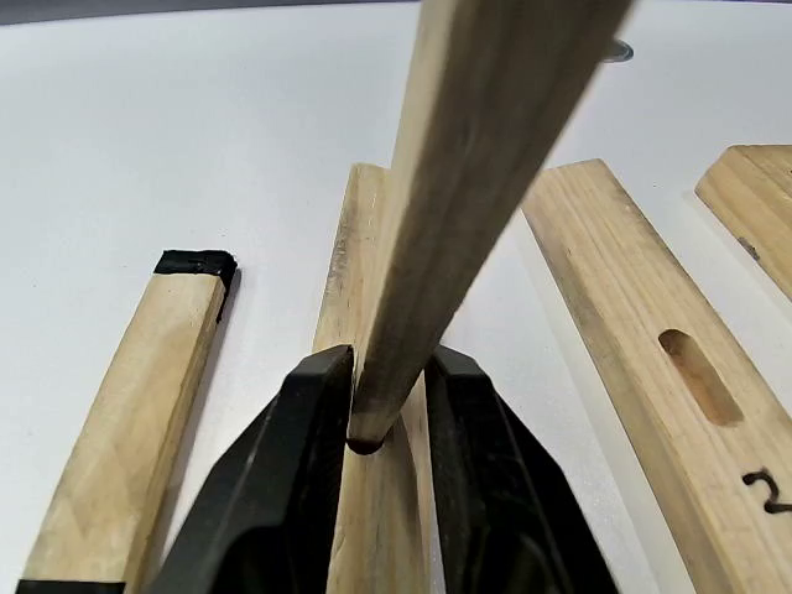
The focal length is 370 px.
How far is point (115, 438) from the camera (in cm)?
11.5
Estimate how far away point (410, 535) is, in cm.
9.8
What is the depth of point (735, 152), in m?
0.187
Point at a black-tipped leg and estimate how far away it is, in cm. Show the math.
Location: (130, 413)
Opposite edges: (90, 411), (182, 444)
Size in pixels = sqrt((182 - 90)**2 + (444 - 411)**2) = 98 px
Physical size ~ 3.0 cm
Depth = focal length * physical size / size in pixels = 370 * 3.0 / 98 = 11.3 cm
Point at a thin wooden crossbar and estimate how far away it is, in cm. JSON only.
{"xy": [485, 161], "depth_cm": 3.8}
